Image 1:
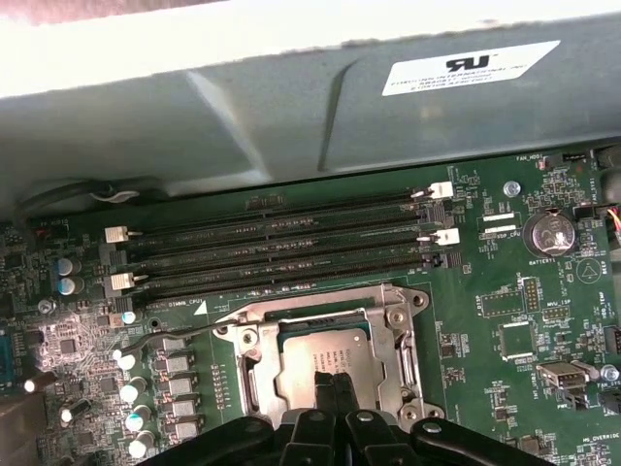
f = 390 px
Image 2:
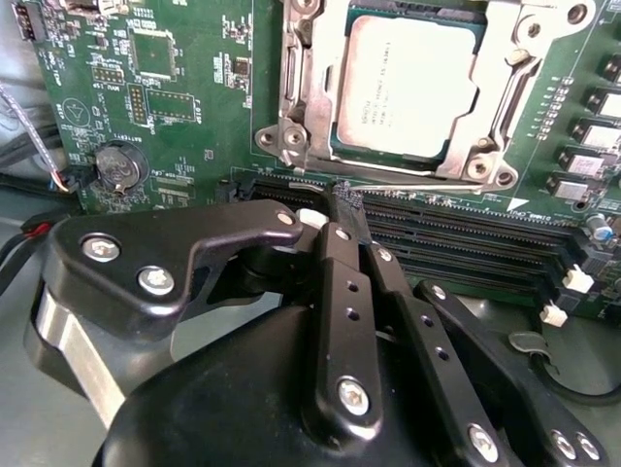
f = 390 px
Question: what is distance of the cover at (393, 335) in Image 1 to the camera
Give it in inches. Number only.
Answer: 6.9

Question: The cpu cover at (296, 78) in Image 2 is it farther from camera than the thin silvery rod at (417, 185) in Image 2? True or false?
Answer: false

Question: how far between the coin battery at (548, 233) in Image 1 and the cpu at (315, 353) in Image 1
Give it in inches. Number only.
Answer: 4.8

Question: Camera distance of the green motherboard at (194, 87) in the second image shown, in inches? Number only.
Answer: 5.8

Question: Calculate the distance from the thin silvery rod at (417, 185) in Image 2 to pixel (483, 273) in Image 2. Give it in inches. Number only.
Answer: 2.2

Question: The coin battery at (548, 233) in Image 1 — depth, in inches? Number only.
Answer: 7.0

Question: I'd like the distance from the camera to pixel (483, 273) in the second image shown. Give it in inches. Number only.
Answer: 6.8

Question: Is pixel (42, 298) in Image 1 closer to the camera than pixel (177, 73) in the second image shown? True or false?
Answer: false

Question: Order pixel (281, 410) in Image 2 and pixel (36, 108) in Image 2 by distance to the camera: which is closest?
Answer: pixel (281, 410) in Image 2

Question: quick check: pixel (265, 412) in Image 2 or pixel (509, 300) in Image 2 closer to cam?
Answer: pixel (265, 412) in Image 2

